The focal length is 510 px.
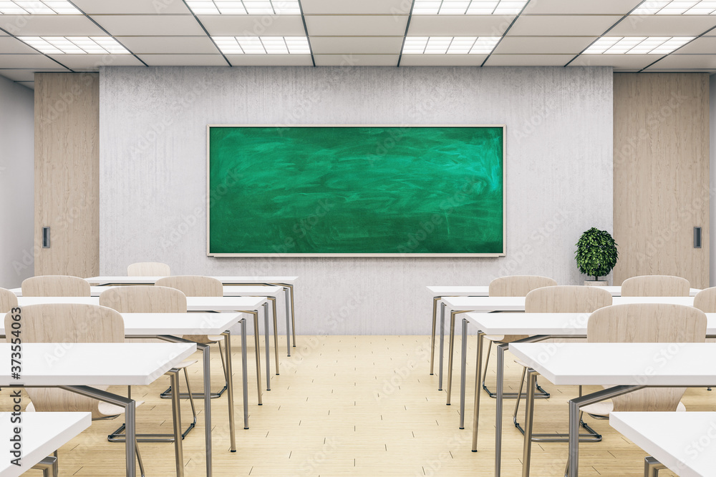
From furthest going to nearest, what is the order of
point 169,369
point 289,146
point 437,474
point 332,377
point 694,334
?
point 289,146 → point 332,377 → point 437,474 → point 694,334 → point 169,369

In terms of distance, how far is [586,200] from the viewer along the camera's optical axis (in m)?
5.38

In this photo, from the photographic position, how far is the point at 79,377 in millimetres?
1272

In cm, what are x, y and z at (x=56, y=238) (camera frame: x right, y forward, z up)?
(-341, 573, 0)

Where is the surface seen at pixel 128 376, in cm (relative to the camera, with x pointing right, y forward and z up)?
(-58, 127, -35)

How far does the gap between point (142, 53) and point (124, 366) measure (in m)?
4.50

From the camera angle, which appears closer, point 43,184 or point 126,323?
point 126,323

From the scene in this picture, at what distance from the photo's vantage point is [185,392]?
3289 mm

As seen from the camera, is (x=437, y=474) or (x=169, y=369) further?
(x=437, y=474)

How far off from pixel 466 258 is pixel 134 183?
3.61 metres

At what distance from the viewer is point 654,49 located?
4.97m

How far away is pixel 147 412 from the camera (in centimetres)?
294

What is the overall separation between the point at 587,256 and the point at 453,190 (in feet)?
4.88

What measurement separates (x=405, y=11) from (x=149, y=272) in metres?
3.23

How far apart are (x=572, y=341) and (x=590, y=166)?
3280 millimetres

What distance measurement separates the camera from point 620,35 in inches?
181

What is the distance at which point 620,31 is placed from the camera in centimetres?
449

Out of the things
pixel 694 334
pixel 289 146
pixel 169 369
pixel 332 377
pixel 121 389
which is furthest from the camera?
pixel 289 146

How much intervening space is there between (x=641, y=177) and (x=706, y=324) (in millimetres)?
4456

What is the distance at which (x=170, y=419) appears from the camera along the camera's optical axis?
9.28 ft

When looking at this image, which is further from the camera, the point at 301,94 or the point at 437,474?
the point at 301,94

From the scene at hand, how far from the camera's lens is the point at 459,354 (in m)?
4.45

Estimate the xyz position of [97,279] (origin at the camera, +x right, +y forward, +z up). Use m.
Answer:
(-2.16, 4.19, -0.34)
